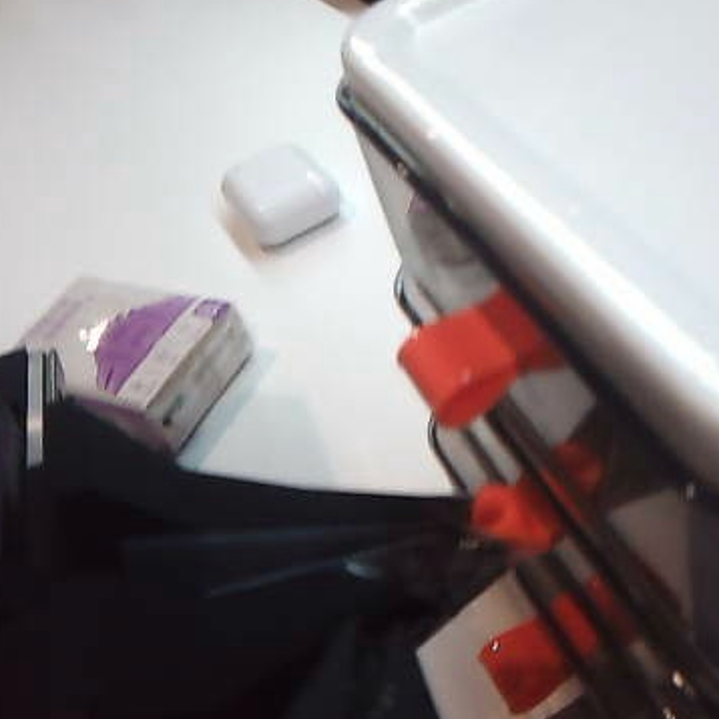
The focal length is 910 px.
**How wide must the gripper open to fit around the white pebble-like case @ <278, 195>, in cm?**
4.0 centimetres

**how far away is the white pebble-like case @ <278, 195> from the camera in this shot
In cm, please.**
38.9 centimetres

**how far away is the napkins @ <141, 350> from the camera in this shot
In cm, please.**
31.8 centimetres

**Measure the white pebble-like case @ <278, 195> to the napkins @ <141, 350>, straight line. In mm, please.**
100 millimetres

